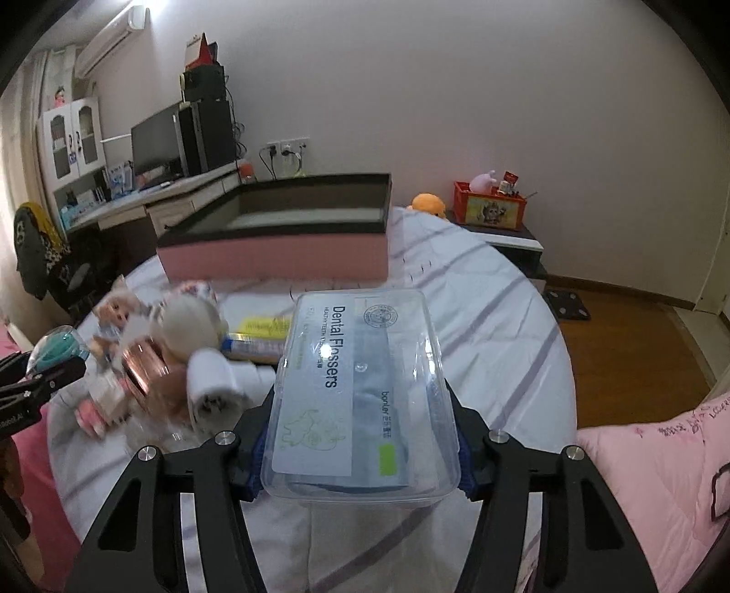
Q: I wonder if point (339, 510) is further away from the camera than the copper cup. Answer yes or no. If it isn't there, say "can't see it".
A: No.
Q: Any white cylinder in view? Answer yes or no.
A: Yes.
Q: Is point (210, 238) nearer to the camera than point (346, 389), or the other way round?
A: Point (346, 389).
